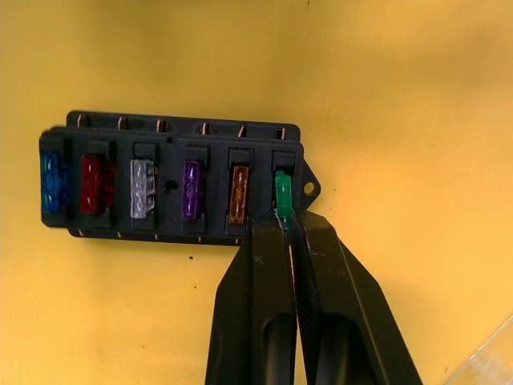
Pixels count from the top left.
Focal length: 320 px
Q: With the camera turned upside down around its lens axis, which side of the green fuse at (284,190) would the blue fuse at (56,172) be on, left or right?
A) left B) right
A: B
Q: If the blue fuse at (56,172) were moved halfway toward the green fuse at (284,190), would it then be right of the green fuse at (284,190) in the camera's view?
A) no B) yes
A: A
